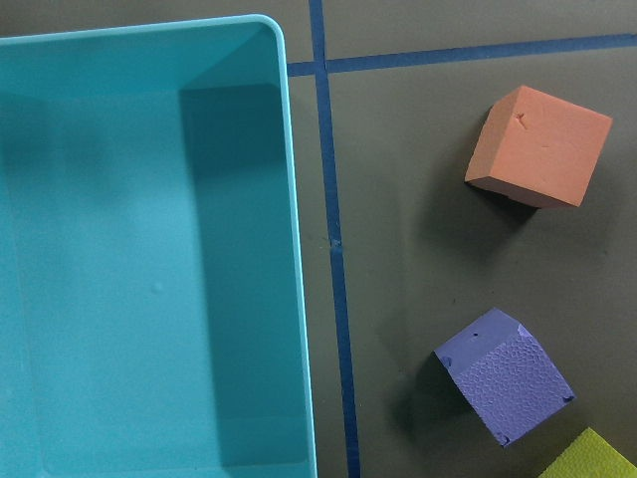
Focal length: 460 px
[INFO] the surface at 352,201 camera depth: 0.36 metres
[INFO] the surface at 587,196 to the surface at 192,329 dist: 0.32 metres
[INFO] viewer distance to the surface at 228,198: 0.36 metres
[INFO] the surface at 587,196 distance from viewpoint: 0.35 metres
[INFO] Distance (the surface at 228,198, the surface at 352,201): 0.10 metres
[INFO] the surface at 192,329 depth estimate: 0.37 metres
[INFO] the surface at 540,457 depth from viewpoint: 0.37 metres
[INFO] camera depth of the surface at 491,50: 0.35 metres
